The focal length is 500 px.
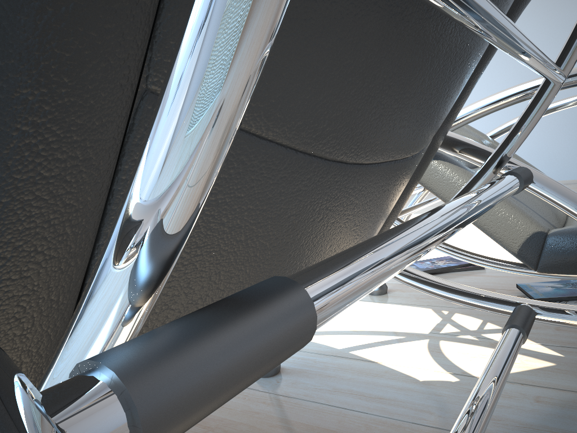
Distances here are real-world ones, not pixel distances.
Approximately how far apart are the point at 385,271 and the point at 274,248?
0.43ft

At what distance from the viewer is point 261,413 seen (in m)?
1.13

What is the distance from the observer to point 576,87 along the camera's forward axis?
4980 millimetres

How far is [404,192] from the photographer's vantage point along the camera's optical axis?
0.72m

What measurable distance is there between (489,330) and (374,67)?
134 cm

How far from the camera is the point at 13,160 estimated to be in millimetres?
203

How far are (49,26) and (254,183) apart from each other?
16cm

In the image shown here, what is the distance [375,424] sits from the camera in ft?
3.41

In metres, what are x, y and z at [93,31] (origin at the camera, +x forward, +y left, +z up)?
(0.20, 0.08, 0.07)

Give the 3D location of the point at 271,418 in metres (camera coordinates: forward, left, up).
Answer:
(1.11, 0.04, -0.45)

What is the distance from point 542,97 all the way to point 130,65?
0.59m

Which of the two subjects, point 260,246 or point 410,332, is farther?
point 410,332

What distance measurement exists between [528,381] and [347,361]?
446 mm

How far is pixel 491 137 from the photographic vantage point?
5.42 ft

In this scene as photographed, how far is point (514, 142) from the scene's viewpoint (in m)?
0.67

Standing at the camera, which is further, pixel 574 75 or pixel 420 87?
pixel 574 75

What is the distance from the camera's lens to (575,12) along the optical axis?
4.89 m

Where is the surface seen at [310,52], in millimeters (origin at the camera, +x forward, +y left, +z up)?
(283, -13, 93)

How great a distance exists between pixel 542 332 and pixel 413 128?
123cm

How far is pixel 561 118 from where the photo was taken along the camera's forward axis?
5092 millimetres

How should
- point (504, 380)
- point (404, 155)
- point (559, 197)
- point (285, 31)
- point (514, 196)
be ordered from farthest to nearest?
point (514, 196)
point (559, 197)
point (504, 380)
point (404, 155)
point (285, 31)

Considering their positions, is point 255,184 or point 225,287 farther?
point 225,287

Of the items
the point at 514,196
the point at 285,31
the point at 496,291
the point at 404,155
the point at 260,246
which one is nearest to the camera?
the point at 285,31
